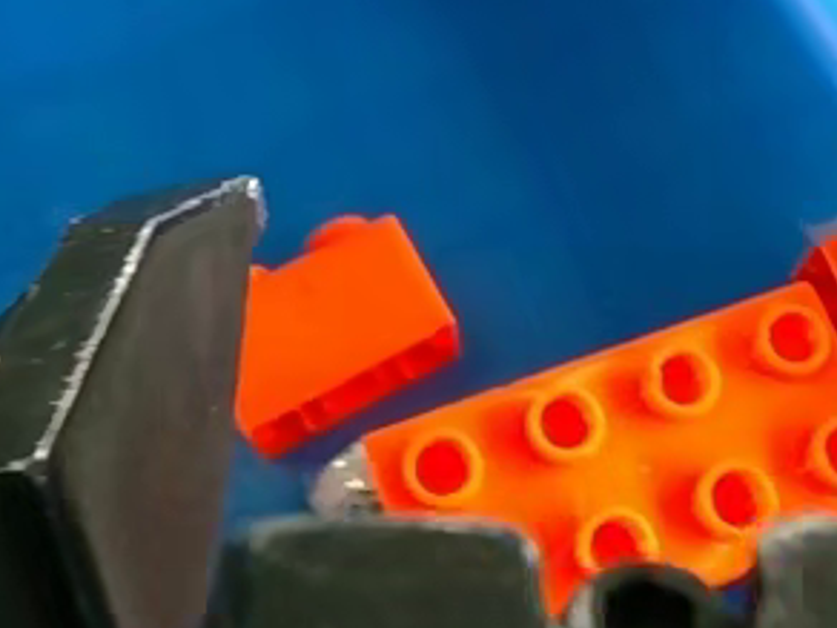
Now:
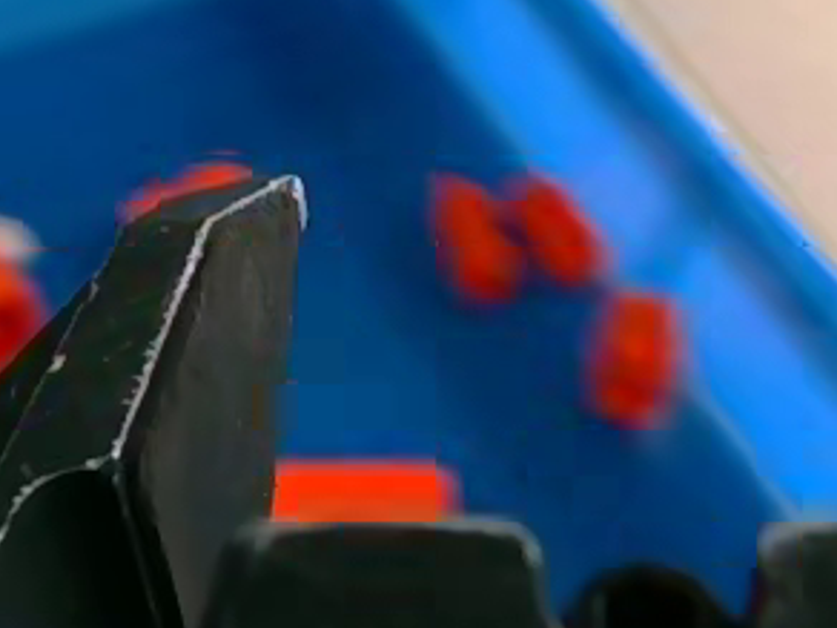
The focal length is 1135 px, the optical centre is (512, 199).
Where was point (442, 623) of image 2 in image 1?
on the gripper
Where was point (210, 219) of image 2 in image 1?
on the gripper
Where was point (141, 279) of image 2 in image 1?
on the gripper
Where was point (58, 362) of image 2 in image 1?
on the gripper
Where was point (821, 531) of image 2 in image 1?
on the gripper
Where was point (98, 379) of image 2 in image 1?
on the gripper
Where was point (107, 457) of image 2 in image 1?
on the gripper
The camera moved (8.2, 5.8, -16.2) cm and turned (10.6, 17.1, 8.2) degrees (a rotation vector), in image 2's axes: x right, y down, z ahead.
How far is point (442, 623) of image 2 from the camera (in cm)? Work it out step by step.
In image 1: it moves with the camera, so can't triangulate
Depth ~ 5.6 cm
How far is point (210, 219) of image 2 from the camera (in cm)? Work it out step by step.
In image 1: it moves with the camera, so can't triangulate
Depth ~ 8.1 cm
